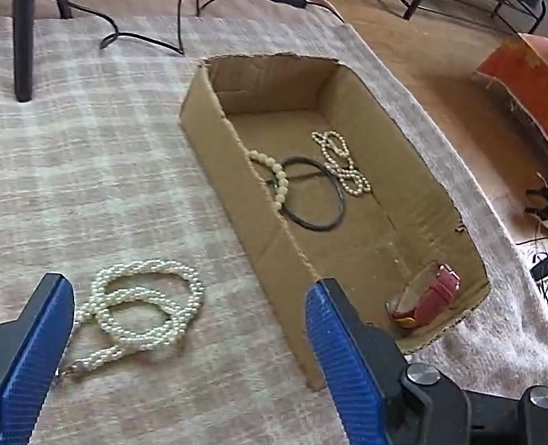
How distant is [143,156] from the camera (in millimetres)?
336

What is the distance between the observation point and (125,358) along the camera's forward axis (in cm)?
24.9

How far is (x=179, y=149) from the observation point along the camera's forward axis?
0.36 m

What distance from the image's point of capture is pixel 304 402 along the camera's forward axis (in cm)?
28.5

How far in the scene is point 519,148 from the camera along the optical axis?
151.0 cm

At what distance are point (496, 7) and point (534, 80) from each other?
5.461 feet

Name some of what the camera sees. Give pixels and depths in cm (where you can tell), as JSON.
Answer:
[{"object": "pearl necklace", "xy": [141, 305]}, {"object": "cardboard box", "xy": [423, 212], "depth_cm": 39.0}]

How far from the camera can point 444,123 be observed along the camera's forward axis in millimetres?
1333

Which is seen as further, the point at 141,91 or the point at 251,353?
the point at 141,91

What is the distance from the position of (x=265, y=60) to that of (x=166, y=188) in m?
0.14

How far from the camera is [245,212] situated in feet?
1.01

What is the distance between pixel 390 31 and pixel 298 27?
120.8 cm

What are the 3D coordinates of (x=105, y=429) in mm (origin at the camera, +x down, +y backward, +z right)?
(119, -220, -88)

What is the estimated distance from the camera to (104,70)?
371mm

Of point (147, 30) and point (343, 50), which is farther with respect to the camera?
point (343, 50)

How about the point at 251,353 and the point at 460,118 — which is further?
the point at 460,118

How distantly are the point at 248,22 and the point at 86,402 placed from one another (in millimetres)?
463

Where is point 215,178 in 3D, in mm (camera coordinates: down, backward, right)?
(-33, -336, -44)
